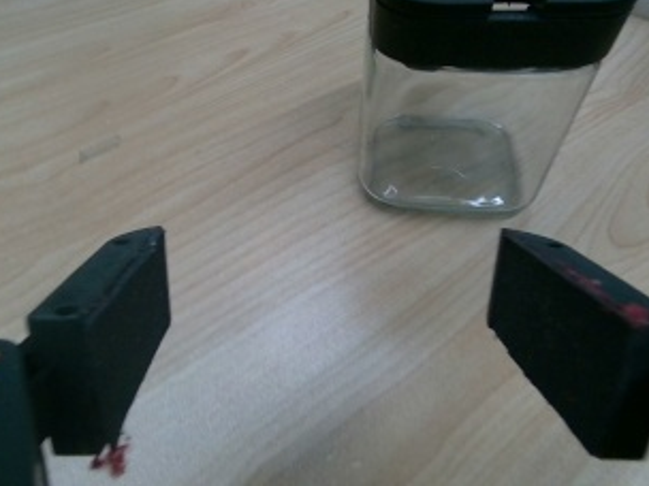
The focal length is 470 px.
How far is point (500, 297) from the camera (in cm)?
9.5
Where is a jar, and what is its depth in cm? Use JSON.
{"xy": [487, 43], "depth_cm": 13.5}
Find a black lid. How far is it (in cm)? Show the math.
Pixel: (470, 22)
Edge pixels: (370, 21), (622, 21)
Size in pixels = 622 - 370 = 252 px
True size ≈ 7.3 cm
Depth = focal length * true size / size in pixels = 470 * 7.3 / 252 = 13.6 cm
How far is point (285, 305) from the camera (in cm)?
16.4
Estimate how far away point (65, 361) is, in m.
0.065
